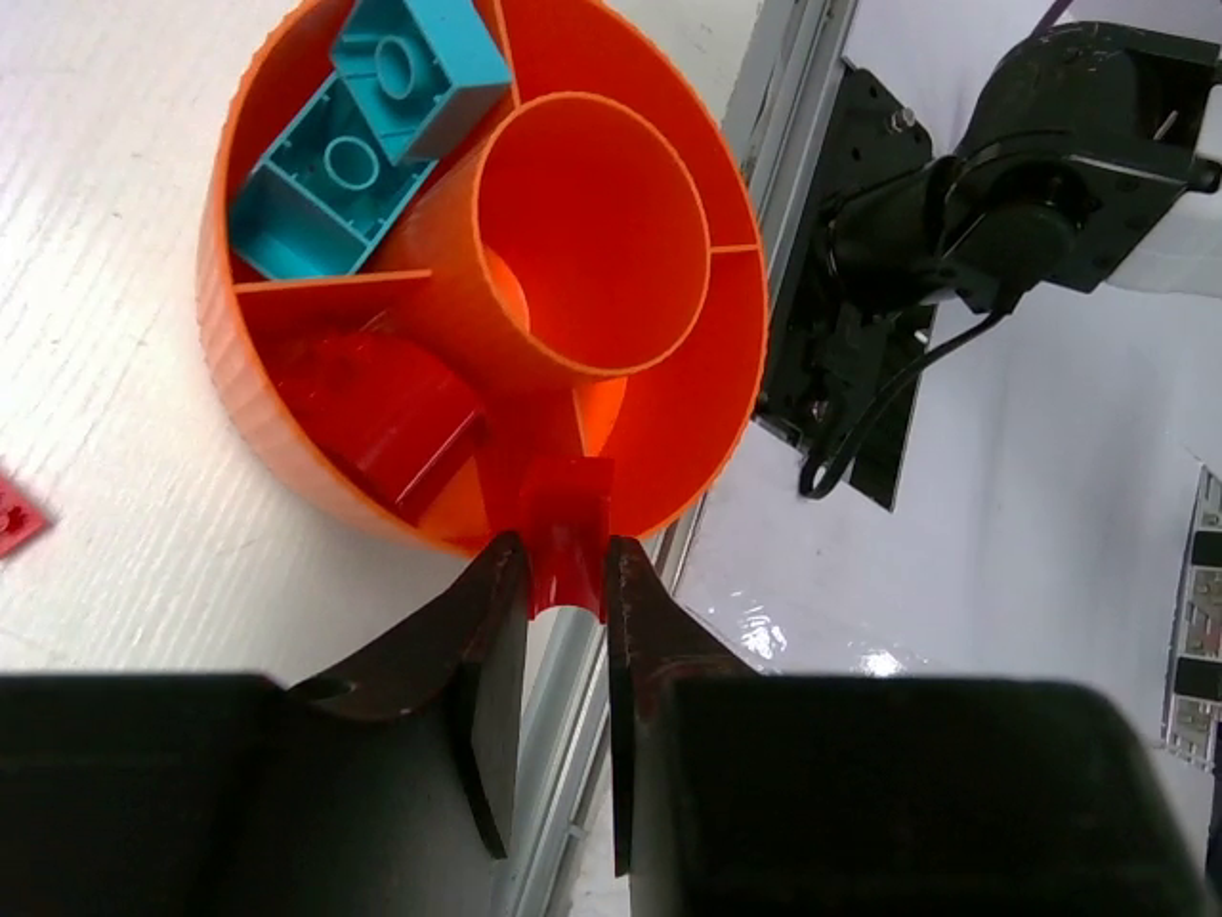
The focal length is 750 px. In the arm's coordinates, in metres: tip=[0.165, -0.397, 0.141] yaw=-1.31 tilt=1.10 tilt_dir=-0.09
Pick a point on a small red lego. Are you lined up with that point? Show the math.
Small red lego: pixel (568, 526)
Spot straight below the gripper: (569, 550)
Error right in the picture ≈ -0.006 m
Error up in the picture ≈ 0.005 m
Picture right, in the arm's axes = (cos(yaw), sin(yaw)) = (cos(-1.31), sin(-1.31)) = (0.258, -0.966)
Picture up, in the arm's axes = (-sin(yaw), cos(yaw)) = (0.966, 0.258)
Move = error right × picture right + error up × picture up = -0.006 × (0.258, -0.966) + 0.005 × (0.966, 0.258) = (0.003, 0.007) m
Goal = tip + move = (0.165, -0.397) + (0.003, 0.007) = (0.168, -0.390) m
Length of the move = √(0.003² + 0.007²) = 0.008 m
Lined up (within 0.02 m)? 0.008 < 0.02, so yes
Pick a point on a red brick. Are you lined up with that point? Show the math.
Red brick: pixel (373, 405)
Spot straight below the gripper: (569, 550)
Error right in the picture ≈ -0.028 m
Error up in the picture ≈ 0.033 m
Picture right, in the arm's axes = (cos(yaw), sin(yaw)) = (cos(-1.31), sin(-1.31)) = (0.258, -0.966)
Picture up, in the arm's axes = (-sin(yaw), cos(yaw)) = (0.966, 0.258)
Move = error right × picture right + error up × picture up = -0.028 × (0.258, -0.966) + 0.033 × (0.966, 0.258) = (0.025, 0.036) m
Goal = tip + move = (0.165, -0.397) + (0.025, 0.036) = (0.190, -0.361) m
Length of the move = √(0.025² + 0.036²) = 0.044 m
Lined up (within 0.02 m)? 0.044 ≥ 0.02, so no
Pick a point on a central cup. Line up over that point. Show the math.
Central cup: pixel (594, 237)
Spot straight below the gripper: (569, 550)
Error right in the picture ≈ 0.035 m
Error up in the picture ≈ 0.089 m
Picture right, in the arm's axes = (cos(yaw), sin(yaw)) = (cos(-1.31), sin(-1.31)) = (0.258, -0.966)
Picture up, in the arm's axes = (-sin(yaw), cos(yaw)) = (0.966, 0.258)
Move = error right × picture right + error up × picture up = 0.035 × (0.258, -0.966) + 0.089 × (0.966, 0.258) = (0.095, -0.011) m
Goal = tip + move = (0.165, -0.397) + (0.095, -0.011) = (0.260, -0.408) m
Length of the move = √(0.095² + (-0.011)²) = 0.096 m
Lined up already (within 0.02 m)? 0.096 ≥ 0.02, so no
